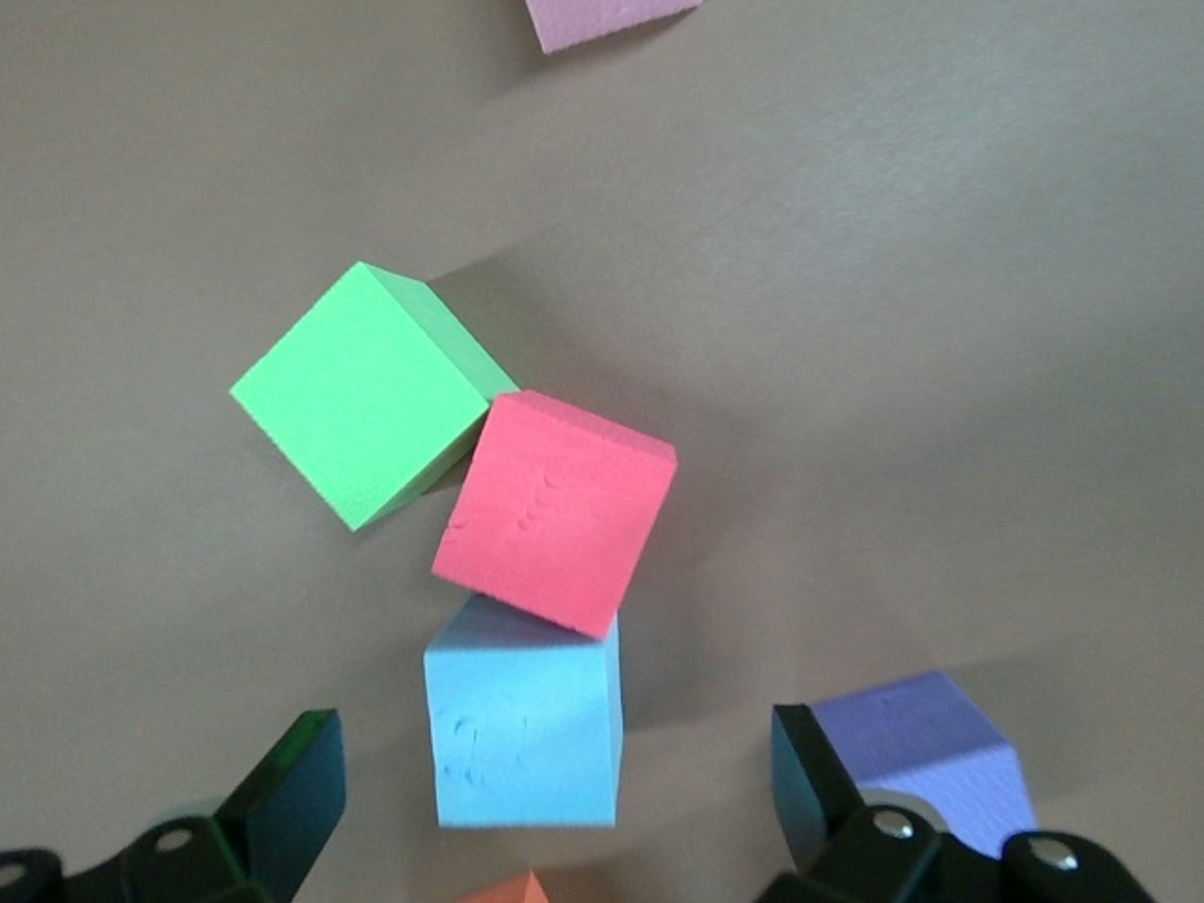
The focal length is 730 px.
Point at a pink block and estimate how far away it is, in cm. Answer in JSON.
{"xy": [567, 488], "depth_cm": 22.7}
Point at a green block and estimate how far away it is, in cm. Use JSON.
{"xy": [373, 394], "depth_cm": 22.6}
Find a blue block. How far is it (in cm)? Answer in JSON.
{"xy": [913, 738], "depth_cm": 24.5}
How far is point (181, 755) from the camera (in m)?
0.311
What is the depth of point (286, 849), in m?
0.122
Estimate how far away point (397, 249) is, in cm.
28.0
